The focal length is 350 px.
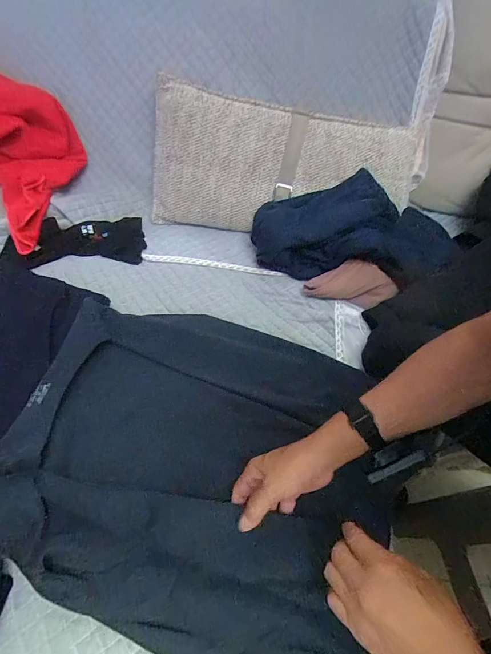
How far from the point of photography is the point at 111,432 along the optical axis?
53.2 cm

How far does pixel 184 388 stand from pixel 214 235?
42.2cm

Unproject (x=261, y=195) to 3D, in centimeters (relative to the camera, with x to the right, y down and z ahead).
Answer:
(3.7, -31.3, 82.8)

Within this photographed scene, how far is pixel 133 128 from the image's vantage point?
869 millimetres

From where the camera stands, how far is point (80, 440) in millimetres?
512

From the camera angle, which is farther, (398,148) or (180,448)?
(398,148)

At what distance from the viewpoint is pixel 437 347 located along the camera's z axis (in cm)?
41.0

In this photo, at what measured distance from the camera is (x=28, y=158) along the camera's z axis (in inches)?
33.07

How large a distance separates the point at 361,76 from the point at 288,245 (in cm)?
43.9

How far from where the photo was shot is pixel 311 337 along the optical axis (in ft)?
2.199

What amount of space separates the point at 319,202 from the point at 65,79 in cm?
77.0

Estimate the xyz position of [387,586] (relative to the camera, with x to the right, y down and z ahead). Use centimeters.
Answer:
(12.6, 23.2, 31.1)

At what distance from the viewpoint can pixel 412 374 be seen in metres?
0.410

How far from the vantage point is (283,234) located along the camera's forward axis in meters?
0.780

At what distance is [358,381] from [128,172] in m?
0.774

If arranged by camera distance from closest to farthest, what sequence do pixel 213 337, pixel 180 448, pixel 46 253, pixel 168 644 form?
pixel 168 644 < pixel 180 448 < pixel 213 337 < pixel 46 253

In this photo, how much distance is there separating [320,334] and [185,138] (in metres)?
0.543

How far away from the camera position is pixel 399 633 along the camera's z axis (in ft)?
0.963

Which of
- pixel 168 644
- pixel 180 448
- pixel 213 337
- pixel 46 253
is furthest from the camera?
pixel 46 253

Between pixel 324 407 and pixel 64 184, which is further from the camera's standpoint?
pixel 64 184

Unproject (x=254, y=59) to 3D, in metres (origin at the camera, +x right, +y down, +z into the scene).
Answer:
(0.021, -0.633, 0.826)

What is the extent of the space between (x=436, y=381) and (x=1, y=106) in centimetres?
104.1
